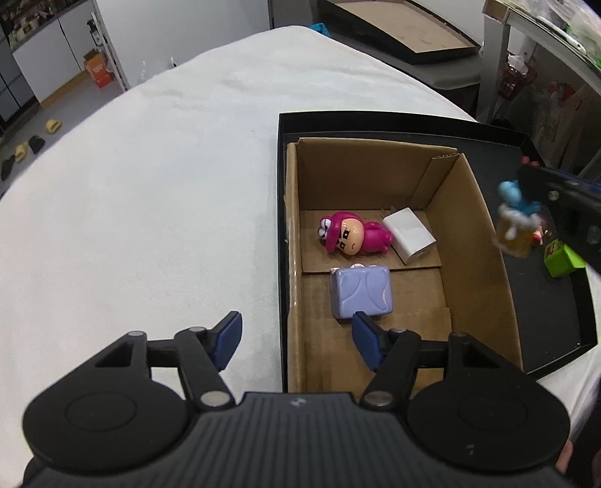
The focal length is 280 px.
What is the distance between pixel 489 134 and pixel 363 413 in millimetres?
442

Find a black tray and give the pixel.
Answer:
(541,315)

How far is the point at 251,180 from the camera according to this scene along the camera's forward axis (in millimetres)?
315

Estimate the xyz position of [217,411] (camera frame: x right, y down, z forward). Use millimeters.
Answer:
(-18, 37, 55)

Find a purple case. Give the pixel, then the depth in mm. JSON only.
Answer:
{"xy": [362, 293], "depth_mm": 202}

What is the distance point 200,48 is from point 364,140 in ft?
4.80

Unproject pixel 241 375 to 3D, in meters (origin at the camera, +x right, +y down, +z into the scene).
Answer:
(-0.048, 0.109, 0.223)

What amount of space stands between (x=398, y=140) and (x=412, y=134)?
2.8cm

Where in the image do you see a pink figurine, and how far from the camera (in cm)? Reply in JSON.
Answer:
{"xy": [353, 236], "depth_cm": 23.0}

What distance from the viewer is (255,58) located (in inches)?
18.14

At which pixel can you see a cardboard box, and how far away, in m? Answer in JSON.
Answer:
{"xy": [473, 240], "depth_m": 0.193}

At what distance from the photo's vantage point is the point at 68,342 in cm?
23.0

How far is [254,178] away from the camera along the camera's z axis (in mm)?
316

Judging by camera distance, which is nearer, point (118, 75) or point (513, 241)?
point (513, 241)

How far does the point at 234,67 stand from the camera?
0.45 m

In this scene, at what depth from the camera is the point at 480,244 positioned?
18.4cm

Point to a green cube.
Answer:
[561, 257]

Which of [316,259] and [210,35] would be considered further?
[210,35]

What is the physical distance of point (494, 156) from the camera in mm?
325

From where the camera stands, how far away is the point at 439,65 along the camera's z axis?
0.50 m

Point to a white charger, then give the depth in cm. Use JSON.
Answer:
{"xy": [409, 234], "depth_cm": 24.2}

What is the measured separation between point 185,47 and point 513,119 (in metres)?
1.49

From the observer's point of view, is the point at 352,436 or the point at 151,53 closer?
the point at 352,436
